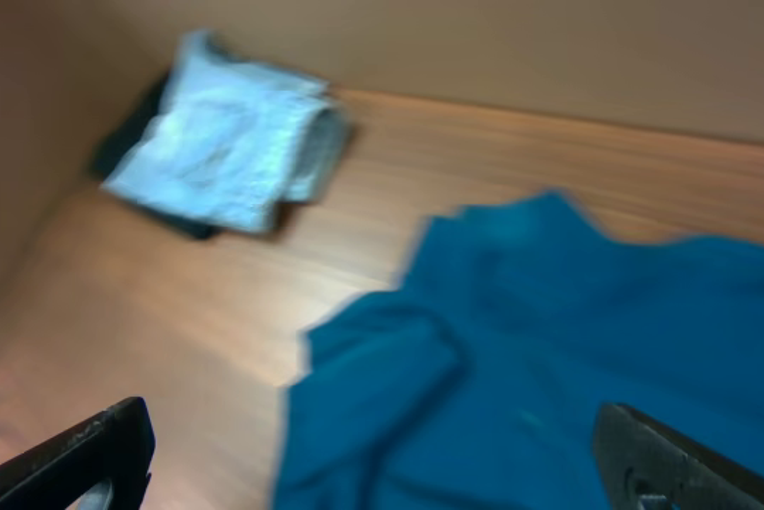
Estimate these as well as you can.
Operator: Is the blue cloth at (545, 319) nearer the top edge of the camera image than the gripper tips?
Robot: yes
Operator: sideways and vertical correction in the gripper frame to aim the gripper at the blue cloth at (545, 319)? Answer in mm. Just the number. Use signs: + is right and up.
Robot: 137, -141
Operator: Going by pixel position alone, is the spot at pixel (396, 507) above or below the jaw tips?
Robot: below
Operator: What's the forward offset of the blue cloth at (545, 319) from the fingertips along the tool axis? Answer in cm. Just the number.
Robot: 26.0
